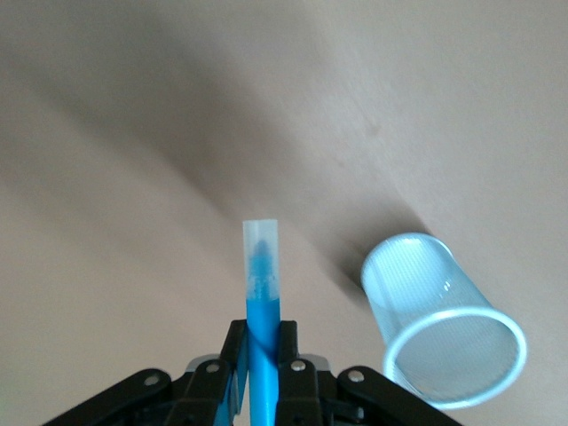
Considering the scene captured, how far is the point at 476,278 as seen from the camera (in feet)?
0.99

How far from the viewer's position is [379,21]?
222mm

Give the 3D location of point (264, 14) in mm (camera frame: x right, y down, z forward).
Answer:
(-14, -130, 221)

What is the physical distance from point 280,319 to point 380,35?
19.3 centimetres

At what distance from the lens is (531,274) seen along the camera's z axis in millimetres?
300

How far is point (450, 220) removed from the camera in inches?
10.95

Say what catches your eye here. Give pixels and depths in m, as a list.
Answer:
- pale blue cup (444, 337): 0.274 m
- blue marker (261, 293): 0.143 m

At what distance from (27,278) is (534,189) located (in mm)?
437

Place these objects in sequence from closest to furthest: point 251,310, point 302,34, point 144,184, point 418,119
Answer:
point 251,310 → point 302,34 → point 418,119 → point 144,184

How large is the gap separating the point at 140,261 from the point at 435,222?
25.1 cm

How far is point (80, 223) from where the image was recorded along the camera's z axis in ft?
0.93

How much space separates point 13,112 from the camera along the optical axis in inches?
9.73

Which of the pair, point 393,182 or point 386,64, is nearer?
point 386,64

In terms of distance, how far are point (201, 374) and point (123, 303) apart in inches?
9.38

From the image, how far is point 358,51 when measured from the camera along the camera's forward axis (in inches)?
9.04

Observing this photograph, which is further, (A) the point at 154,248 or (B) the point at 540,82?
(A) the point at 154,248

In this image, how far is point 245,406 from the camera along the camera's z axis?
0.36 meters

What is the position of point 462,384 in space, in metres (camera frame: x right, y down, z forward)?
(0.125, 0.121, 0.241)
